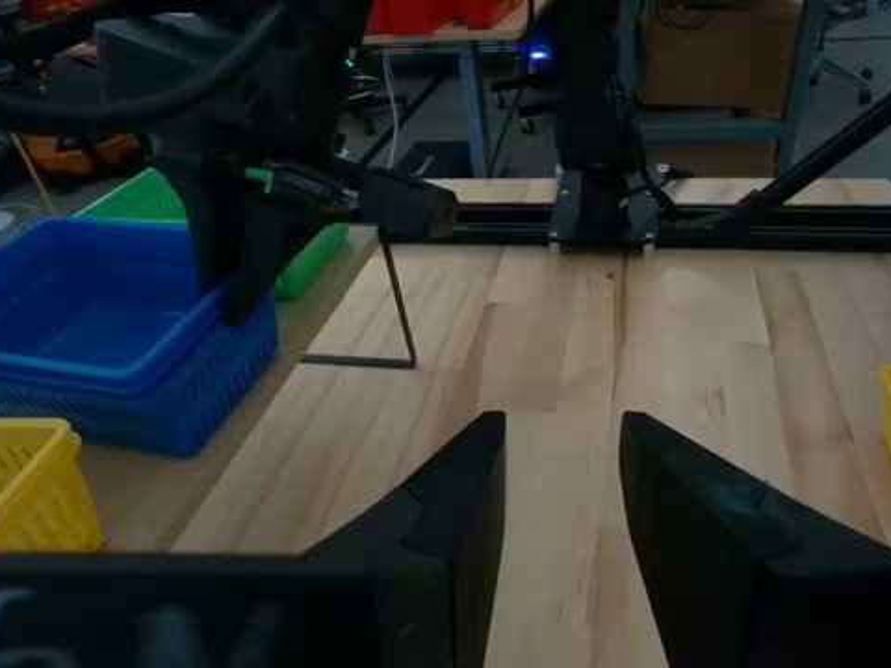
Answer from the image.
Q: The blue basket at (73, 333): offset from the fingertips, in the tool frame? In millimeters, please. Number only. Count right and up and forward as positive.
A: -279, -64, 243
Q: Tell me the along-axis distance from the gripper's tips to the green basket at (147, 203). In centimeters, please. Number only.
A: 34
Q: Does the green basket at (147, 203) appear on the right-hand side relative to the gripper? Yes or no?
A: No
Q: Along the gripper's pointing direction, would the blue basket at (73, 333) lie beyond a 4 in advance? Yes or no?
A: Yes
